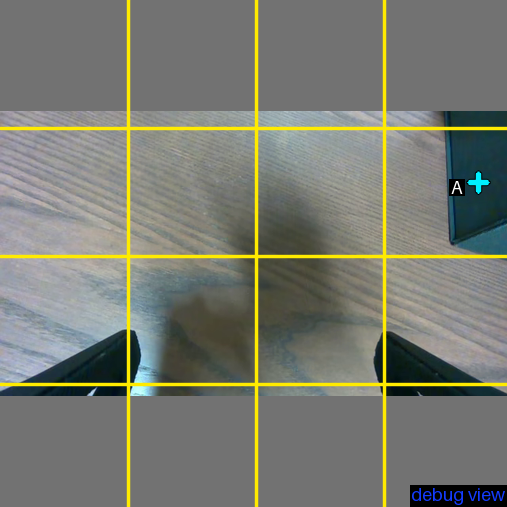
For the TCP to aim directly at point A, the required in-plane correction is 19 cm to the right and 3 cm up.
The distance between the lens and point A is 21 cm.
